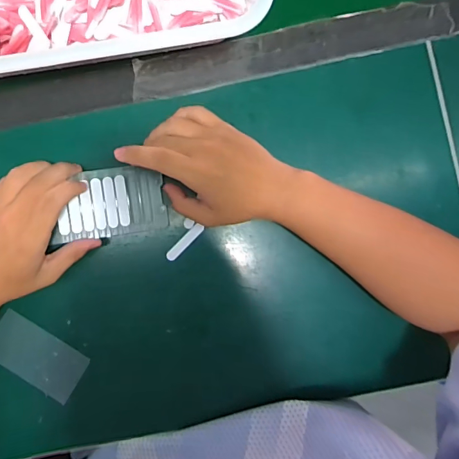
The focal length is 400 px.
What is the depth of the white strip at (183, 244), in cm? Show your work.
Edges: (201, 224), (168, 260)
Actual size ≈ 5.1 cm
Apparent size = √((201 − 168)² + (260 − 224)²) = 49 px
Distance = focal length × actual size / apparent size = 400 × 5.1 / 49 = 41.6 cm
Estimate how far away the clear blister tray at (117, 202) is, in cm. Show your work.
Edges: (53, 232), (171, 213)
Actual size ≈ 12.1 cm
Apparent size = √((171 − 53)² + (232 − 213)²) = 120 px
Distance = focal length × actual size / apparent size = 400 × 12.1 / 120 = 40.3 cm
